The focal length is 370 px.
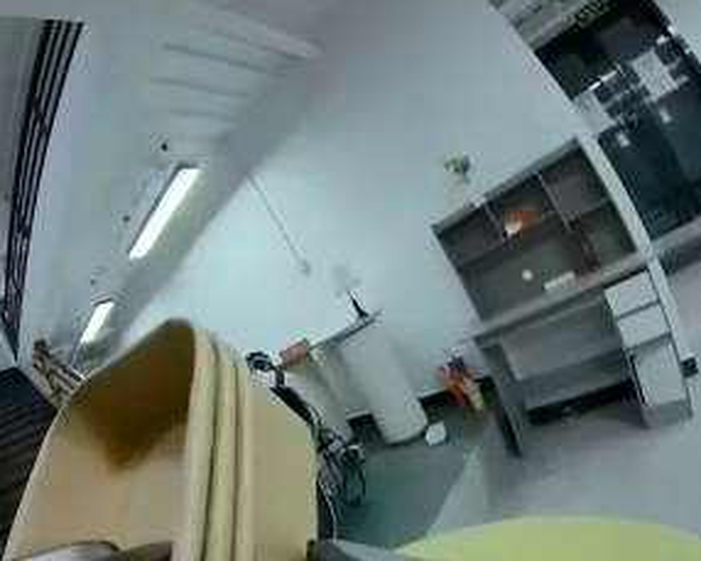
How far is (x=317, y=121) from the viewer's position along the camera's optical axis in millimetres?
2433

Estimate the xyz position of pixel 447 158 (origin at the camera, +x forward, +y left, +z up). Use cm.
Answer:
(208.0, -53.6, 67.2)

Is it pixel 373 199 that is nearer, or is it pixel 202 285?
pixel 373 199

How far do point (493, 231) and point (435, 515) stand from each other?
4.677 ft

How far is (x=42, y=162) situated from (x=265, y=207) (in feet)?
5.810

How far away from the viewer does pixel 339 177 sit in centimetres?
243.4

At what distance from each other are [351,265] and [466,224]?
2.598 ft

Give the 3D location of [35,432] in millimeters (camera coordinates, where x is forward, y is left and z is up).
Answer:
(2676, 3188, -1463)

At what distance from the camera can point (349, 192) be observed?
7.936ft

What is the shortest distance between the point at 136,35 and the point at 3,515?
10.846ft

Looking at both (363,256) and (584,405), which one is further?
(363,256)

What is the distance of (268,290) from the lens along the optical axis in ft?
9.597

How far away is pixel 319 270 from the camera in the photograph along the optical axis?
2650 millimetres

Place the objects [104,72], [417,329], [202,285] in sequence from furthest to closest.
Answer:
[202,285] → [417,329] → [104,72]

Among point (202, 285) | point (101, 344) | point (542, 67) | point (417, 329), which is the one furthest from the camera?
point (101, 344)

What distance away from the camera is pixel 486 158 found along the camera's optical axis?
78.04 inches

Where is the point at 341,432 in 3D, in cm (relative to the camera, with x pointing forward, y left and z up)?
(249.8, 3.3, -107.1)

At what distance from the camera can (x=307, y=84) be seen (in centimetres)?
240.9

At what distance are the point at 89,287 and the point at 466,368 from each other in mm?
3725

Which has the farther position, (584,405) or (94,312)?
(94,312)

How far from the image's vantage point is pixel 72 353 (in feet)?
13.299

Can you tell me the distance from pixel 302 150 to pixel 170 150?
1.031 meters

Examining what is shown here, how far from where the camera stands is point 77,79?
1.610 m
